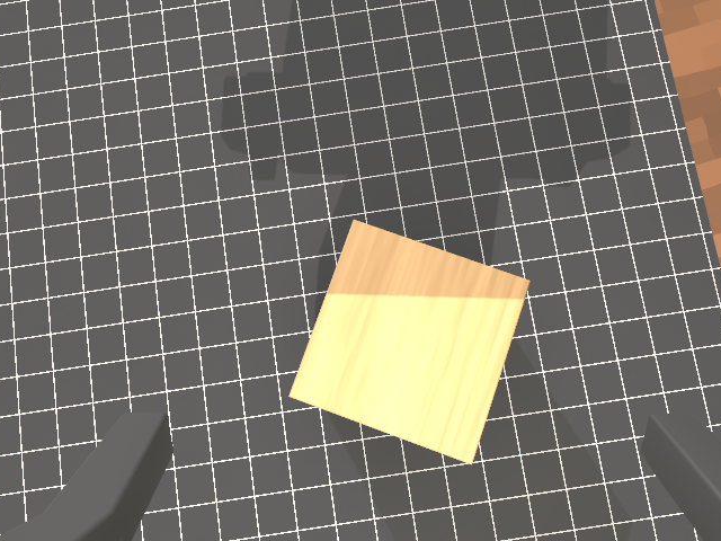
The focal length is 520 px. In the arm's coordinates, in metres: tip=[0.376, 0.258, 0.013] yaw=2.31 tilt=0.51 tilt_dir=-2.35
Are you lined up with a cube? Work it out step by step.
Cube: at (411, 340)
Going straight down, the gripper lands at: (398, 409)
Gap right in the picture ≈ 0.004 m
Gap up in the picture ≈ 0.016 m
Picture right, in the arm's axes = (cos(yaw), sin(yaw)) = (cos(2.31), sin(2.31)) = (-0.674, 0.739)
Picture up, in the arm's axes = (-sin(yaw), cos(yaw)) = (-0.739, -0.674)
Move = gap right · picture right + gap up · picture up = 0.004 · (-0.674, 0.739) + 0.016 · (-0.739, -0.674) = (-0.015, -0.008) m
Goal = tip + move = (0.376, 0.258) + (-0.015, -0.008) = (0.361, 0.250) m
Length of the move = √((-0.015)² + (-0.008)²) = 0.017 m
Lined up (within 0.02 m)? 0.017 < 0.02, so yes
